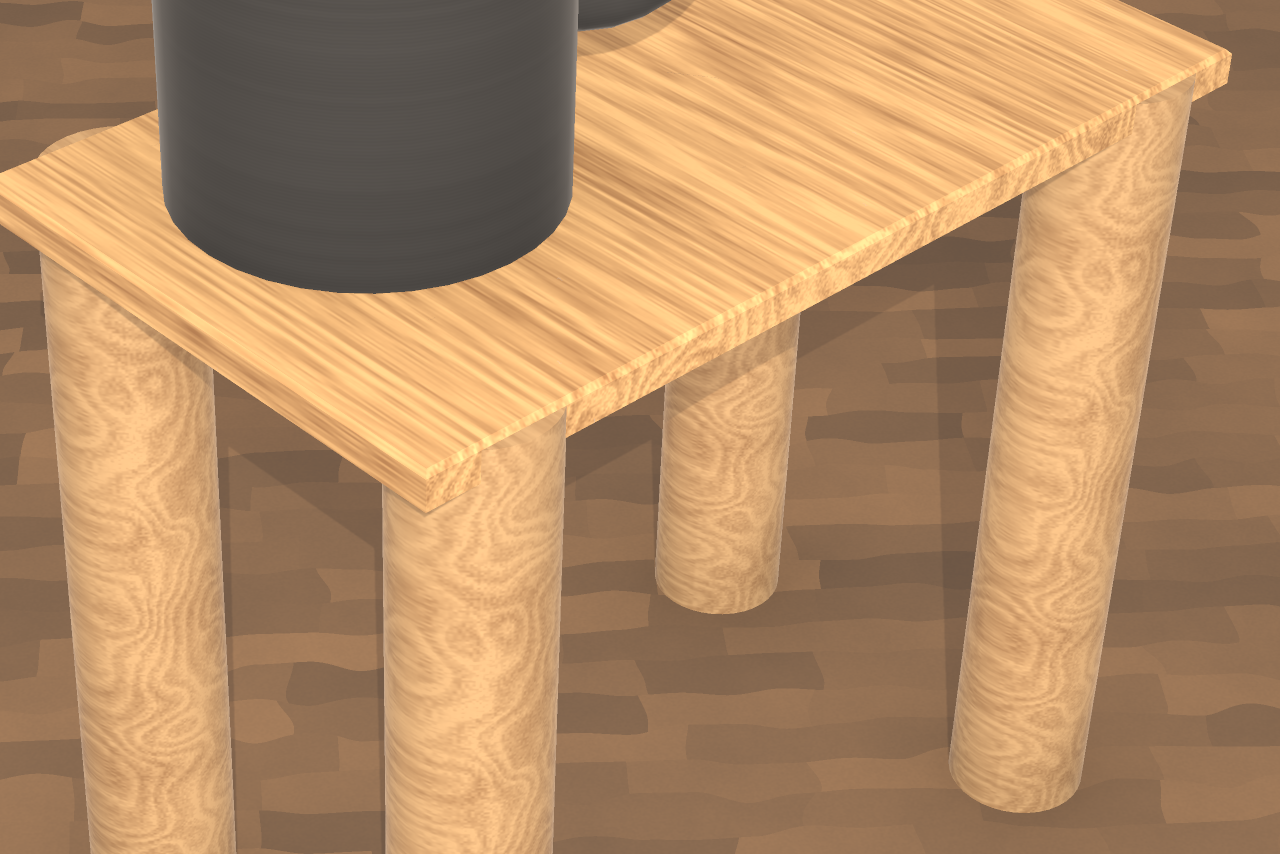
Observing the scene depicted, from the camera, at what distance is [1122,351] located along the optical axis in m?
0.578

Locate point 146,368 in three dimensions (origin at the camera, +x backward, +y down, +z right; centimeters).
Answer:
(-52.2, -1.0, -8.3)

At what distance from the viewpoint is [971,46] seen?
1.833 ft

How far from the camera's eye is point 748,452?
0.667 m

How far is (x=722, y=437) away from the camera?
66.4 cm

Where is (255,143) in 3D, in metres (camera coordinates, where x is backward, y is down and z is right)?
(-0.473, -0.043, -0.058)

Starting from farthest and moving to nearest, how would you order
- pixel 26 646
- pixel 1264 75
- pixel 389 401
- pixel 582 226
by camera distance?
pixel 1264 75 → pixel 26 646 → pixel 582 226 → pixel 389 401

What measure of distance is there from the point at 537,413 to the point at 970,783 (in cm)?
21.5

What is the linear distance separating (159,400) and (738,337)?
0.342 feet

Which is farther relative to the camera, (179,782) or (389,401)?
(179,782)

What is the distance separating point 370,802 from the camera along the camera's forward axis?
638mm

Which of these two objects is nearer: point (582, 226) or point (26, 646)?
point (582, 226)

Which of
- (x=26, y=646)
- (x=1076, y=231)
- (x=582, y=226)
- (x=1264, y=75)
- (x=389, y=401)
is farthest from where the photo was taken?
(x=1264, y=75)

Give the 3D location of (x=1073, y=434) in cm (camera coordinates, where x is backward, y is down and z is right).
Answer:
(-58.7, 0.1, 8.2)

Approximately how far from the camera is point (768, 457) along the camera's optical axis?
2.202ft

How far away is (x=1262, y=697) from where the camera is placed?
0.676 meters

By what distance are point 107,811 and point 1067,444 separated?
0.193 meters

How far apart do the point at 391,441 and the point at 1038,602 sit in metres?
0.197

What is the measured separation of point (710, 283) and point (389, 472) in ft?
0.221

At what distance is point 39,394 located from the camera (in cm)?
75.0

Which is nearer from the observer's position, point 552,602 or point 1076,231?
point 552,602

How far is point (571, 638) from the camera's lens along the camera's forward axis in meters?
0.683

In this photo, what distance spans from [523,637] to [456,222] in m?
0.065
